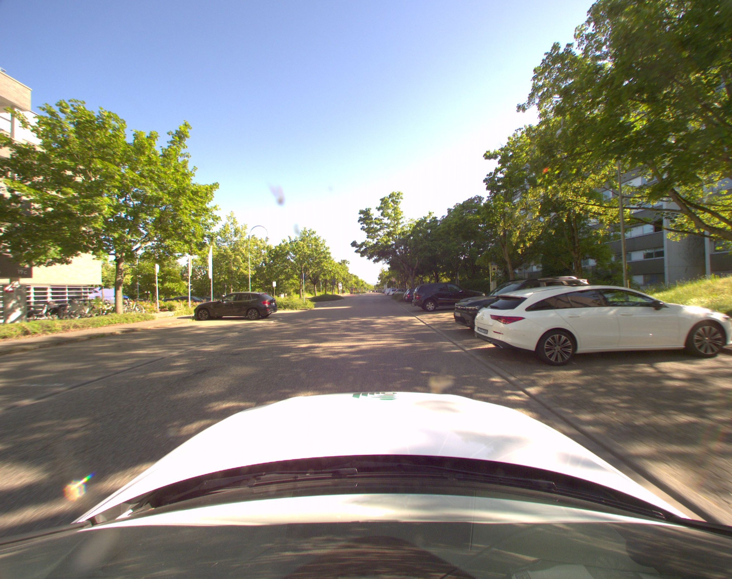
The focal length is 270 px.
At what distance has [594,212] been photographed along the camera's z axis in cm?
1597

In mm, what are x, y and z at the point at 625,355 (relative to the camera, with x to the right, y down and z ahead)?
(4960, 1294, 5338)

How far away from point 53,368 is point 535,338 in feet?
32.7

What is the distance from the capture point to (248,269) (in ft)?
104

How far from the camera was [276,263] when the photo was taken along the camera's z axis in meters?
44.0

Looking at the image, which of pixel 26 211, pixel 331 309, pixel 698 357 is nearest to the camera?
pixel 698 357

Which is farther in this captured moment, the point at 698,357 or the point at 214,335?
the point at 214,335

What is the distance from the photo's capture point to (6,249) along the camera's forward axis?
36.8ft

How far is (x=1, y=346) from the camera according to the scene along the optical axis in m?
7.74

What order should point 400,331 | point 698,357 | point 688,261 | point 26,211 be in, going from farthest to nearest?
point 688,261
point 26,211
point 400,331
point 698,357

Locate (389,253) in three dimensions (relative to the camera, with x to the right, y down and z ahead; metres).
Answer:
(2.13, -4.12, 32.92)

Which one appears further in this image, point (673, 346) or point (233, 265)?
point (233, 265)

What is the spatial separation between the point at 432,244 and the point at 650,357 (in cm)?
2474

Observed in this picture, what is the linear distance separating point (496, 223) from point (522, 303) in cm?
1223

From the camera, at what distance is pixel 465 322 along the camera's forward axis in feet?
27.9

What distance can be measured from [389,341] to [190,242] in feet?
37.2

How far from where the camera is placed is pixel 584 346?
16.7 feet

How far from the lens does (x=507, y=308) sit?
5395 mm

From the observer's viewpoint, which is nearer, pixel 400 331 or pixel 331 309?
pixel 400 331

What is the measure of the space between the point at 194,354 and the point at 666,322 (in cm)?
1028

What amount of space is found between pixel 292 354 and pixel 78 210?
9400 mm

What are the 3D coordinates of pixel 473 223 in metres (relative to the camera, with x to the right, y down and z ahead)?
(6.19, -3.84, 16.59)

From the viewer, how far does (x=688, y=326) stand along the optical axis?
505 cm
